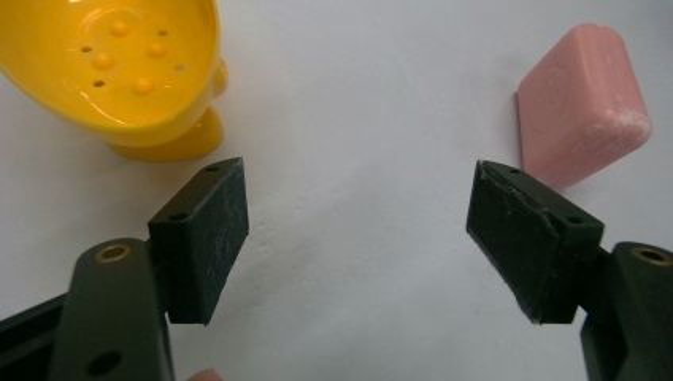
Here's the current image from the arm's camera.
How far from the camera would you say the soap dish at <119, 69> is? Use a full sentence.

From the viewpoint of this photo, the soap dish at <119, 69> is 14.4 cm away.

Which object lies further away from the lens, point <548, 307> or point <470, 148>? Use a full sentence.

Between point <548, 307> and point <470, 148>, the more distant from the lens is point <470, 148>.

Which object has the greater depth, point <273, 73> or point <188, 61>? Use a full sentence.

Of point <273, 73> and point <188, 61>, the one with the larger depth is point <273, 73>.

